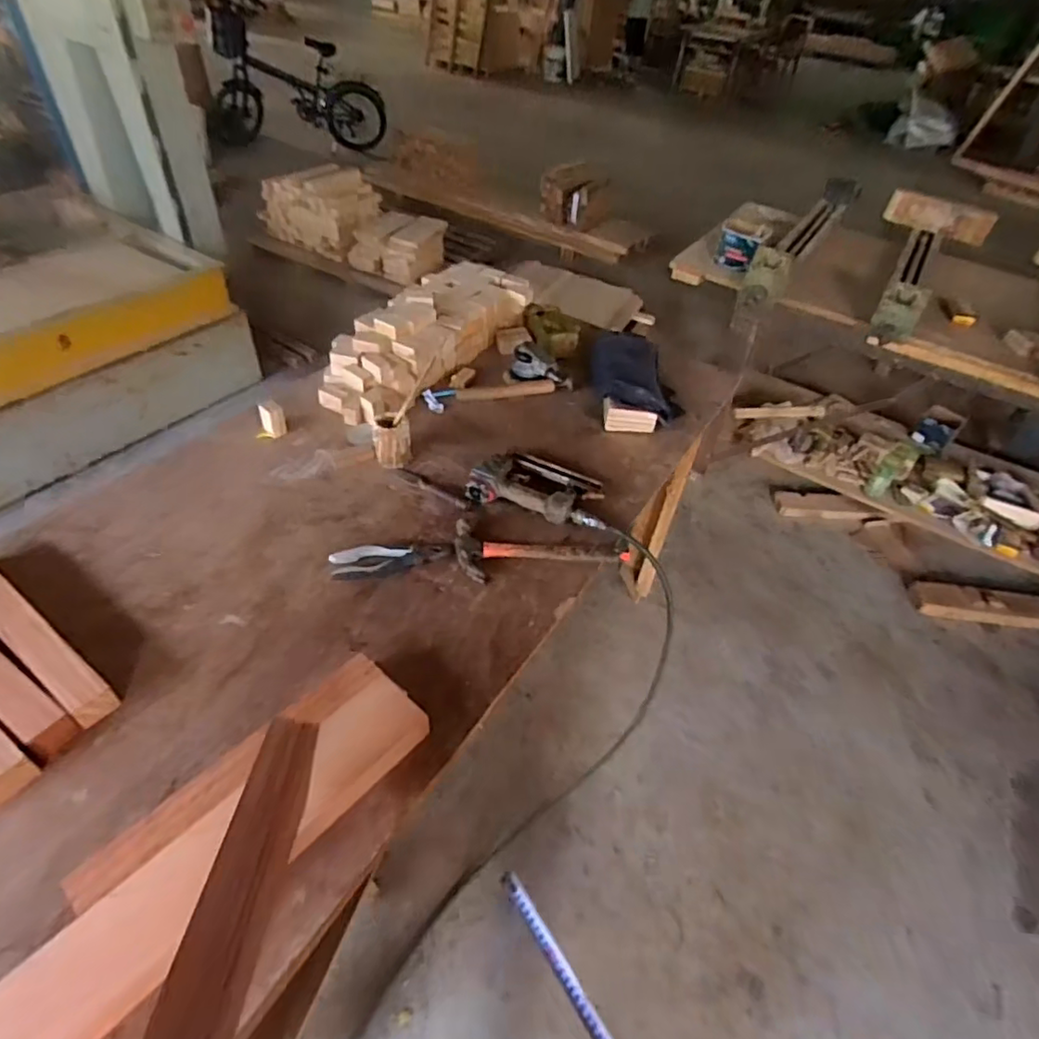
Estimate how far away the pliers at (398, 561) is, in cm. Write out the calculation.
Edges: (327, 563), (453, 554)
Actual size across the line of sight ≈ 21.5 cm
Apparent size = √((453 − 327)² + (563 − 554)²) = 126 px
Focal length ≈ 600 px
Distance from the camera = focal length × actual size ÷ apparent size = 600 × 21.5 ÷ 126 = 102.4 cm
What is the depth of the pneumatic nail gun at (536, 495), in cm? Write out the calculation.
Edges: (464, 488), (606, 525)
Actual size across the line of sight ≈ 27.3 cm
Apparent size = √((606 − 464)² + (525 − 488)²) = 147 px
Distance from the camera = focal length × actual size ÷ apparent size = 600 × 27.3 ÷ 147 = 111.4 cm
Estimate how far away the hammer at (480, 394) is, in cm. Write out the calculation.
Edges: (422, 400), (557, 388)
Actual size across the line of sight ≈ 30.1 cm
Apparent size = √((557 − 422)² + (400 − 388)²) = 136 px
Distance from the camera = focal length × actual size ÷ apparent size = 600 × 30.1 ÷ 136 = 132.8 cm
